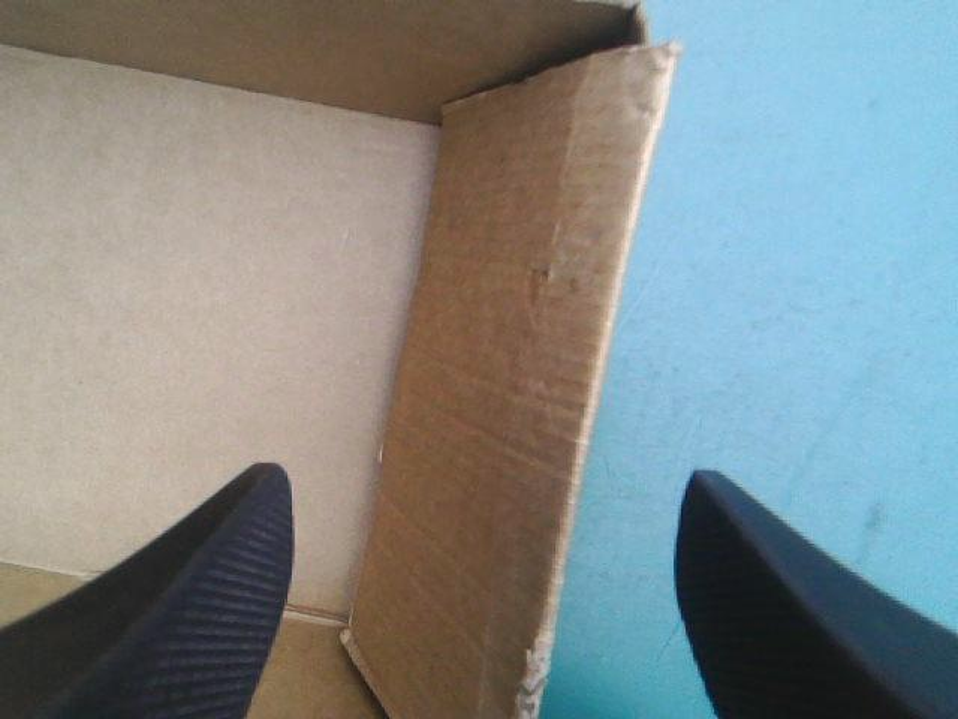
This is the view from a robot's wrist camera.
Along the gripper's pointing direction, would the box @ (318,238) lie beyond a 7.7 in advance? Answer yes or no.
no
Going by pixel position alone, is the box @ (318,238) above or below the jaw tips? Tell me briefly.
The box @ (318,238) appears above the jaw tips in the picture.
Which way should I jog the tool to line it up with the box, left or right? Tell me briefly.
left
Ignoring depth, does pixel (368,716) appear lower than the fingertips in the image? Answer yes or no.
Yes.
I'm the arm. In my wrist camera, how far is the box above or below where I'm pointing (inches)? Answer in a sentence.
Jog 0.5 in up.
